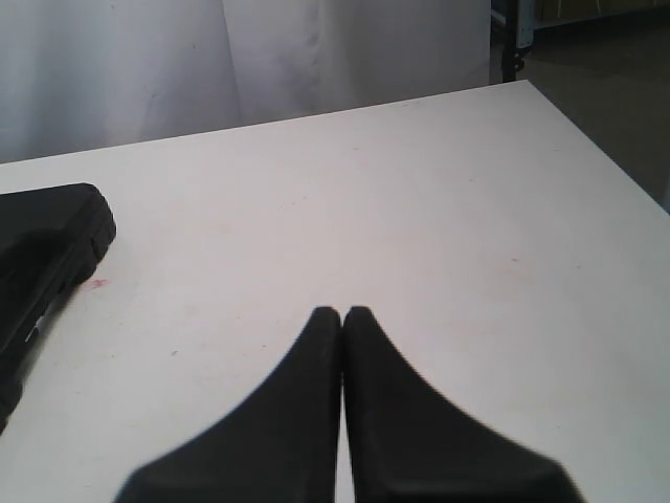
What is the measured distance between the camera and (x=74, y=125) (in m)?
0.821

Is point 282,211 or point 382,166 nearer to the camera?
point 282,211

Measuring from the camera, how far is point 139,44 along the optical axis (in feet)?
2.467

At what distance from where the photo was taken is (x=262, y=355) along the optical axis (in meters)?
0.353

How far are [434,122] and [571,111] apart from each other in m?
1.693

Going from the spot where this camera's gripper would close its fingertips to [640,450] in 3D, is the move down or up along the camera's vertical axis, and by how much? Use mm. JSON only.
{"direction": "down", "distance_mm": 78}

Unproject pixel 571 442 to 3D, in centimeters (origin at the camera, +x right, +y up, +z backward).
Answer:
(12.4, -11.1, -27.3)

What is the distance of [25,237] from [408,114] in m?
0.431

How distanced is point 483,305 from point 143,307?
259mm

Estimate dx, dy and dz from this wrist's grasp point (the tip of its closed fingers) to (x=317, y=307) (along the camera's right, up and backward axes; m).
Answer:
(-0.013, -0.021, -0.245)

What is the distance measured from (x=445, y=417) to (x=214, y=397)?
0.286 metres

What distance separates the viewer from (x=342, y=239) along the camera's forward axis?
1.467 ft

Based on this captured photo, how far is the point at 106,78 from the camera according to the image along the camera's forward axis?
0.780m

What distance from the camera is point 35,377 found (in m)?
0.365

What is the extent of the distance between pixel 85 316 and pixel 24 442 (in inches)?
4.34

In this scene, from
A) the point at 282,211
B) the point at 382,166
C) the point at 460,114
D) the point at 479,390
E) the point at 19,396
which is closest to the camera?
the point at 479,390

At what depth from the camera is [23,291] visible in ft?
1.268

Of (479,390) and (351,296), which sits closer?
(479,390)

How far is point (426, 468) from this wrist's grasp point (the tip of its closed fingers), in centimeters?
6.6

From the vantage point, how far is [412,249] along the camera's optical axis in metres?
0.422

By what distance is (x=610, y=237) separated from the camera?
1.307 ft

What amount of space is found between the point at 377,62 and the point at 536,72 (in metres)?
1.927

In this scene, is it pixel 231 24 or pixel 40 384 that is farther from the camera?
pixel 231 24

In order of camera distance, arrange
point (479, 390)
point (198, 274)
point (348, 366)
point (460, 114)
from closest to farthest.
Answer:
1. point (348, 366)
2. point (479, 390)
3. point (198, 274)
4. point (460, 114)

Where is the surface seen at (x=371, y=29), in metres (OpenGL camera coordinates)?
(0.054, 0.288, -0.748)

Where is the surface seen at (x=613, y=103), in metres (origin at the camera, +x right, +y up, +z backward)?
(1.110, 0.501, -2.062)

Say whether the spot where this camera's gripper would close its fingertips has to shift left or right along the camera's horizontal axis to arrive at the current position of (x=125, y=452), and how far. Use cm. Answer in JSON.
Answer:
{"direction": "left", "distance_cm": 12.4}
